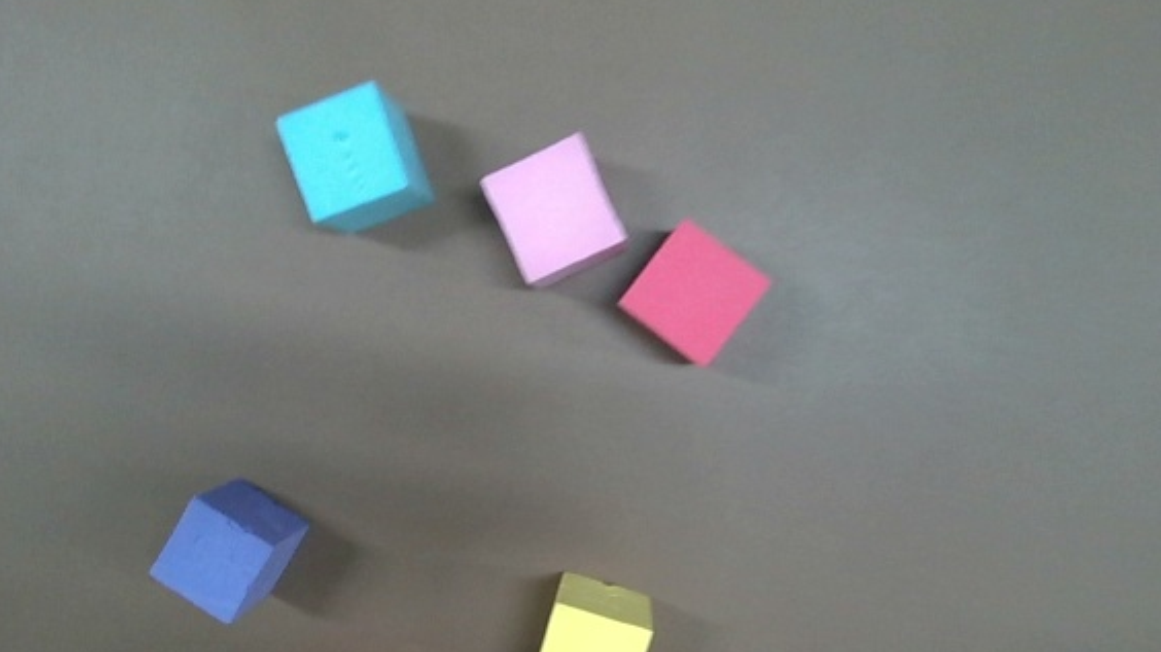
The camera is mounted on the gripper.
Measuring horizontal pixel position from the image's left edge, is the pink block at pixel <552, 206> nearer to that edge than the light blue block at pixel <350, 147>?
no
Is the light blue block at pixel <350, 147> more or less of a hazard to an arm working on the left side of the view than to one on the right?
more
